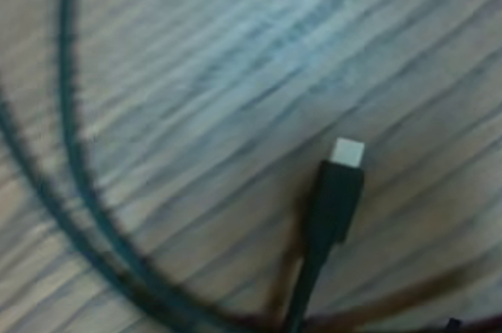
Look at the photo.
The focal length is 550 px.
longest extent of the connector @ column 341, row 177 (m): 0.032
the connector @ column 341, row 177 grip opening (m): 0.013
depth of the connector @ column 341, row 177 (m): 0.147
